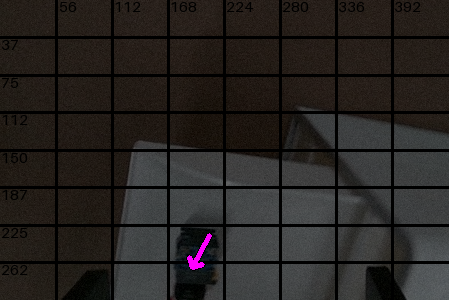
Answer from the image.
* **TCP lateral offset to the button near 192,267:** left 5.5 centimeters
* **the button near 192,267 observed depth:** 38.9 centimeters
